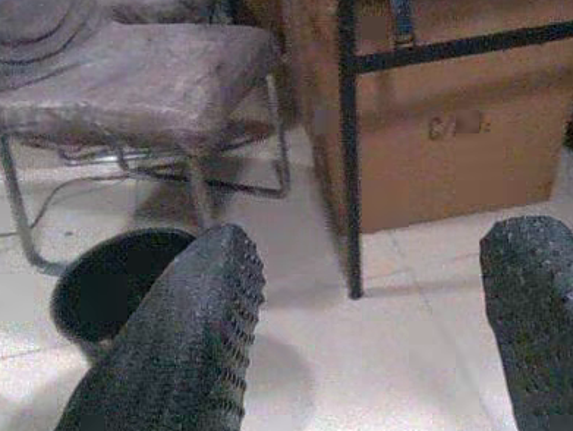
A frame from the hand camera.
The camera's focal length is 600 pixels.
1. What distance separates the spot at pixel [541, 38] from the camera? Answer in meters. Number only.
0.904
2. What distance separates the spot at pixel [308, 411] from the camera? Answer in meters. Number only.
0.979
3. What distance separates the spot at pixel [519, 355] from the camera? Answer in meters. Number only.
0.081
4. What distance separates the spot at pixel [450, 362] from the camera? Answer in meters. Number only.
1.017
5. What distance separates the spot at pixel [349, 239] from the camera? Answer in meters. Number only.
1.068
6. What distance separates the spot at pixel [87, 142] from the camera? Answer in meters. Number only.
1.002
